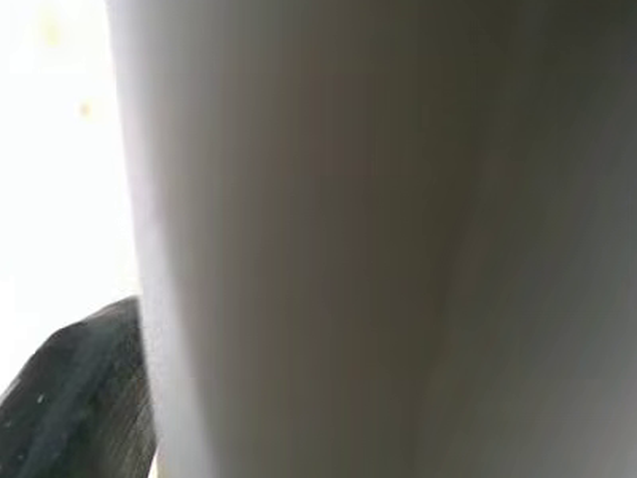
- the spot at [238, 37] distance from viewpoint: 2 in.
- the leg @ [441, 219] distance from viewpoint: 2 in.
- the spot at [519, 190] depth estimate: 2 in.
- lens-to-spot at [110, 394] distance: 3 in.
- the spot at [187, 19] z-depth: 2 in.
